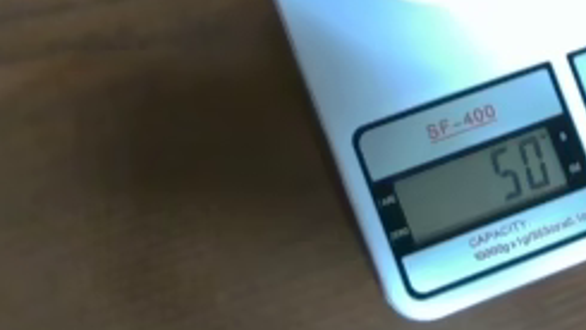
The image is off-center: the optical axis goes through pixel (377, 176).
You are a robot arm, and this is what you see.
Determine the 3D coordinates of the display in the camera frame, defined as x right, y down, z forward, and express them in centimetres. [3.8, 0.0, 24.0]
